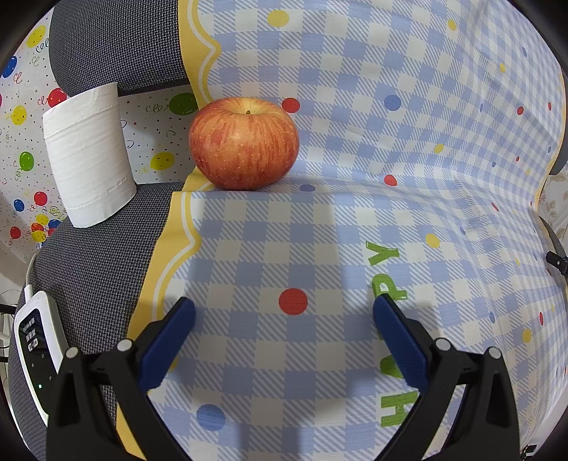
Operator: Can you tell how far pixel column 124, row 125 is from the camera (centimeters)? Return JSON.
Robot: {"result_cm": 24.7}
Operator: Find which of pixel column 400, row 159 and pixel column 203, row 251 lies farther from the camera. Return JSON.
Robot: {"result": "pixel column 400, row 159"}
Operator: Who is nearer to the camera, pixel column 121, row 275 or pixel column 211, row 194? Return JSON.
Robot: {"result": "pixel column 121, row 275"}
Operator: Depth estimate for pixel column 441, row 90, please. Give it in centimeters. Return JSON.
Robot: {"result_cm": 12.0}
Operator: Under 36 cm from the camera, pixel column 319, row 221? Return JSON.
Robot: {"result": true}
Operator: Distance between pixel column 319, row 221 and pixel column 124, row 125 please
Give it in centimeters. Return JSON.
Robot: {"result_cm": 34.8}
